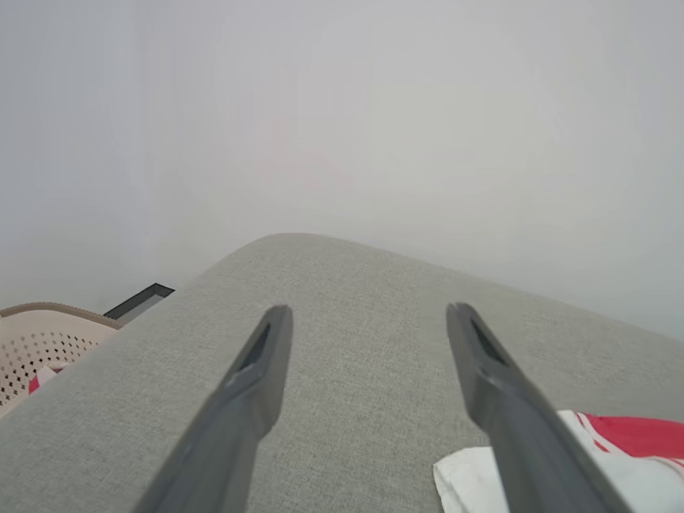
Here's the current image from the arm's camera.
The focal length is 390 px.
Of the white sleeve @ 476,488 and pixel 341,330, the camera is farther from pixel 341,330.
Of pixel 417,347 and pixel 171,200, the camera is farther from pixel 171,200.
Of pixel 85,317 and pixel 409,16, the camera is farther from pixel 85,317.
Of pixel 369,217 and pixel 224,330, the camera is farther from pixel 369,217.
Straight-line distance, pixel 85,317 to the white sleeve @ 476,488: 66.8cm.
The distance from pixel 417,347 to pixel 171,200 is 62.0cm.
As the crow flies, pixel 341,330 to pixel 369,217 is 31.9cm.
